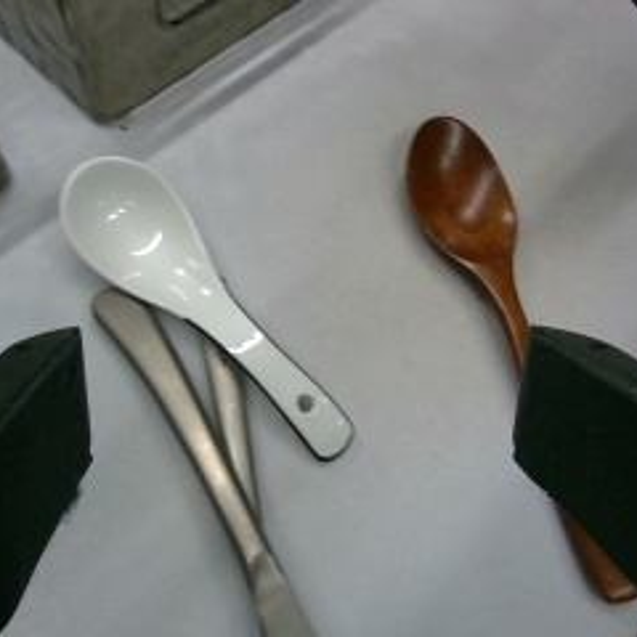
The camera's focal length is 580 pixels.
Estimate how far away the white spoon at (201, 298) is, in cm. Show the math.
Real size ≈ 13.5 cm
Opposite edges: (74, 171), (347, 443)
Apparent size = √((347 - 74)² + (443 - 171)²) = 385 px
Depth = focal length · real size / apparent size = 580 · 13.5 / 385 = 20.3 cm
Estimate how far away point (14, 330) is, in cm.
20.6
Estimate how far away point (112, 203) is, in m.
0.210
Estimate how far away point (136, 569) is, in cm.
17.7
